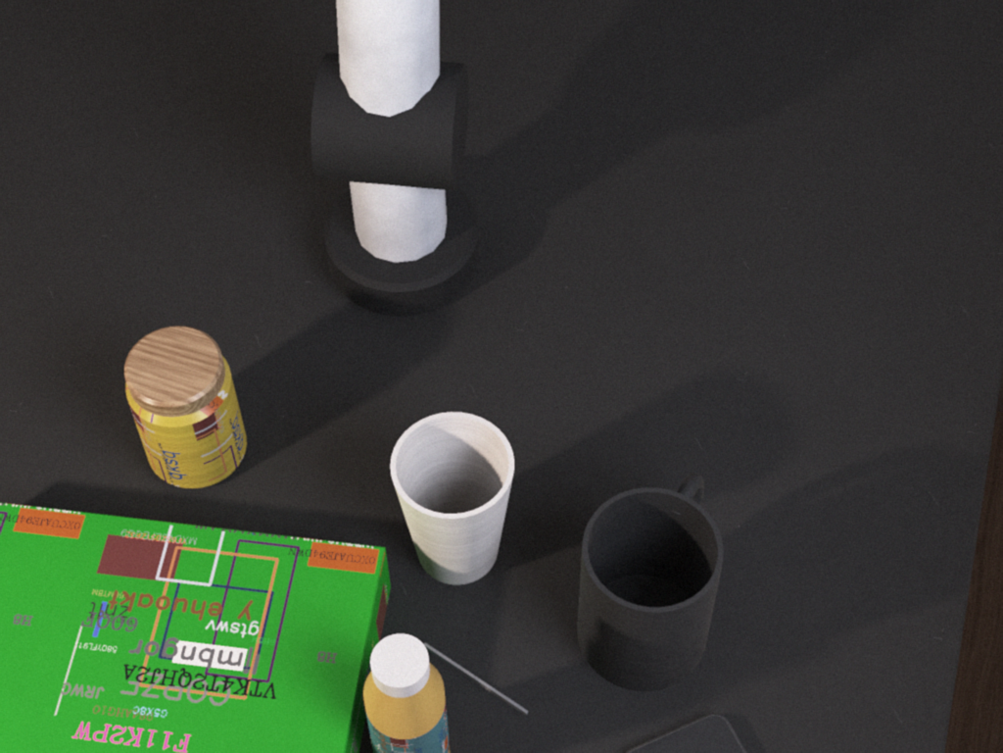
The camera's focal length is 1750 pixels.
Q: Estimate the cup near (x=453, y=482)'s real width, not how big it looks in the image. Use inches.
A: Probably around 2.6 inches.
Q: Estimate the mug near (x=648, y=570)'s real width, not how big it looks in the image. Use inches.
A: Probably around 3.0 inches.
Q: From this vantage point, how far off is the cup near (x=453, y=482)? Use inches.
A: Approximately 41.9 inches.
Q: Give the 3D distance separating the driver bit near (x=476, y=678) and the bottle near (x=405, y=699). Use inches.
A: About 5.1 inches apart.
Q: How far does the mug near (x=648, y=570) sit from the cup near (x=453, y=482)? Use inches.
A: approx 5.1 inches
